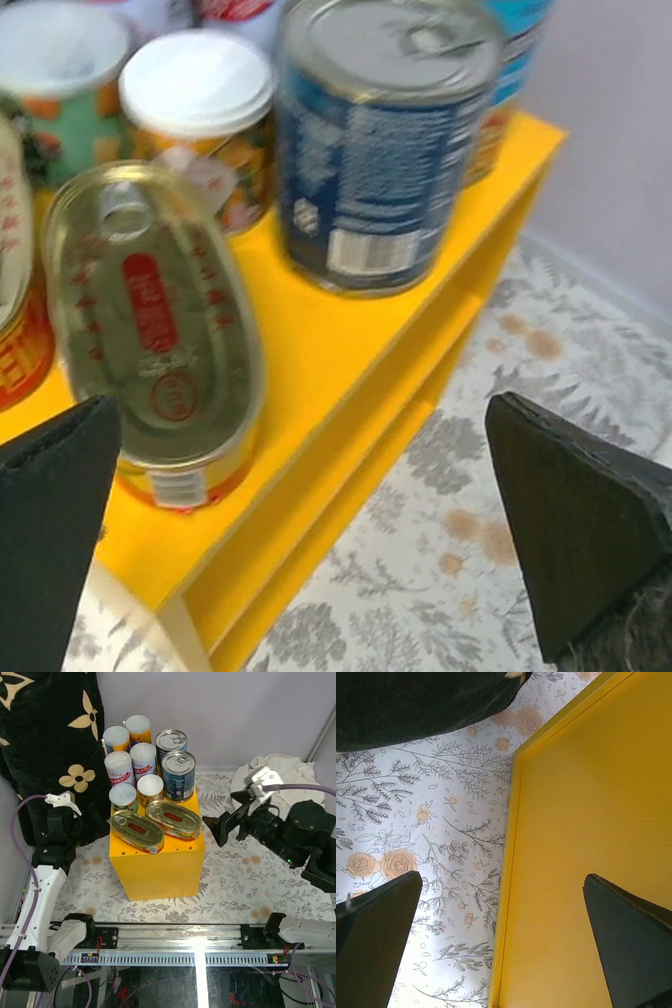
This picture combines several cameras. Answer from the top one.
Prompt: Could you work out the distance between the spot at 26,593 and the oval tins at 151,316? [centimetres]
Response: It comes to 14.7cm.

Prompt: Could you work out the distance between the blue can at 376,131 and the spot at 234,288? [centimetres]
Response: It comes to 7.8cm.

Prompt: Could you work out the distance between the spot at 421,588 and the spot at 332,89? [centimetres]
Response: It comes to 47.2cm.

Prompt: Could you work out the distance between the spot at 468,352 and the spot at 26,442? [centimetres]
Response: It comes to 64.2cm.

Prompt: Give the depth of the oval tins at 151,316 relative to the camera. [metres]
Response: The camera is 0.236m from the oval tins at 151,316.

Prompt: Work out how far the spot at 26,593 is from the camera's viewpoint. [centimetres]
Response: 9.8cm from the camera.

